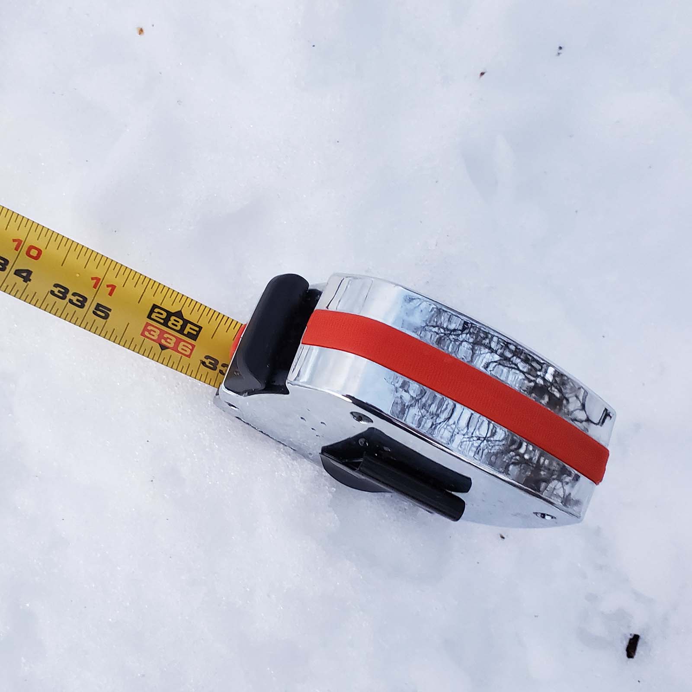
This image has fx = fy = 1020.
How long is the chrome tape measure housing in actual size in m? Just the number.
Answer:
0.093
The chrome tape measure housing is how far from the camera in m? Just the number.
Answer:
0.237
